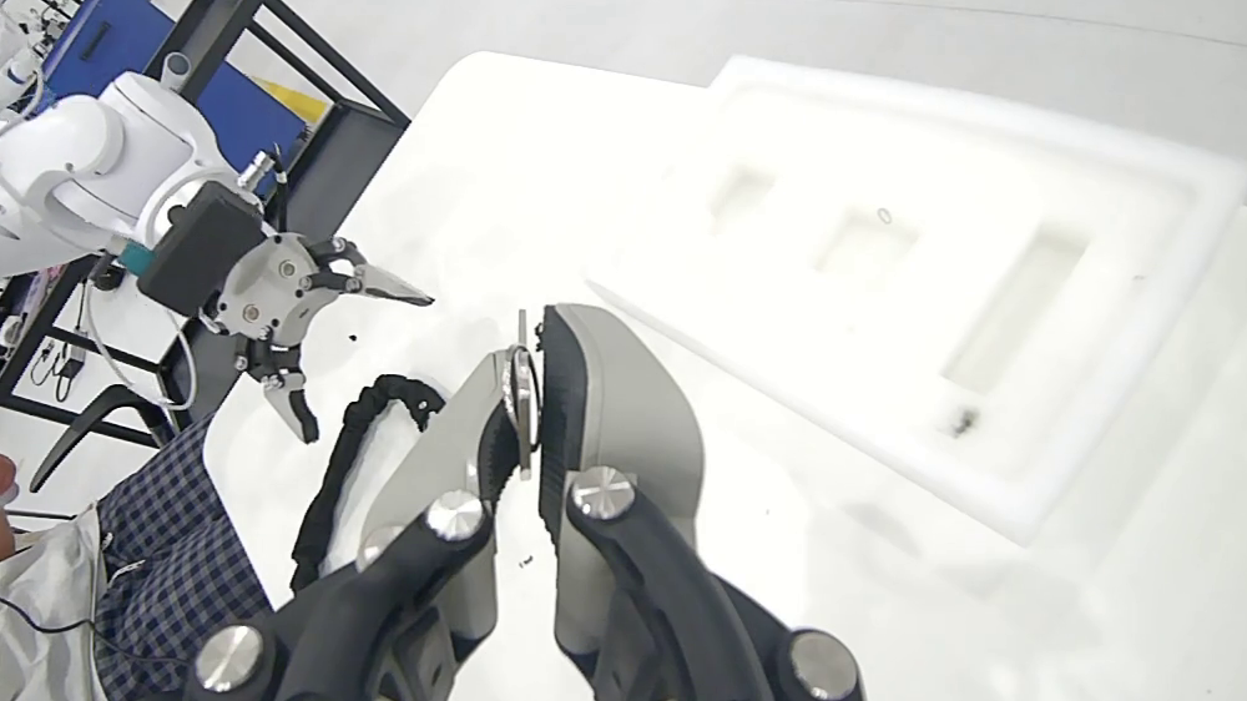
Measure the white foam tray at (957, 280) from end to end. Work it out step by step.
True size ≈ 30.1 cm
Edge pixels: (713, 107), (1146, 362)
Apparent size = √((1146 − 713)² + (362 − 107)²) = 503 px
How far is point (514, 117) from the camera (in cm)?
62.3
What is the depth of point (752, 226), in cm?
39.1
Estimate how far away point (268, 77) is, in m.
2.484
